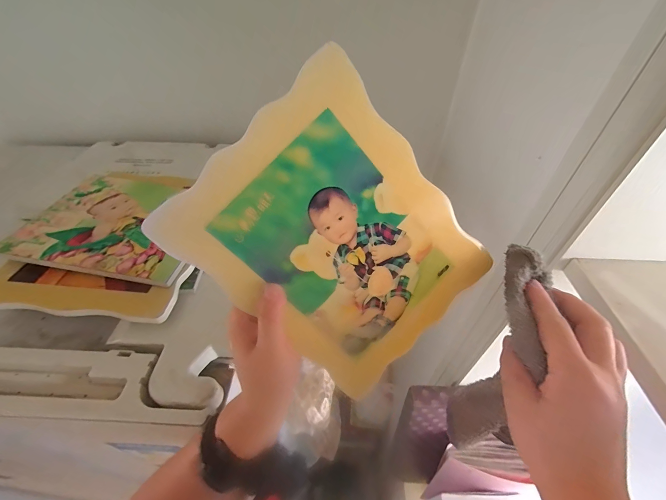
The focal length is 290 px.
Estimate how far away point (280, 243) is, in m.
0.233
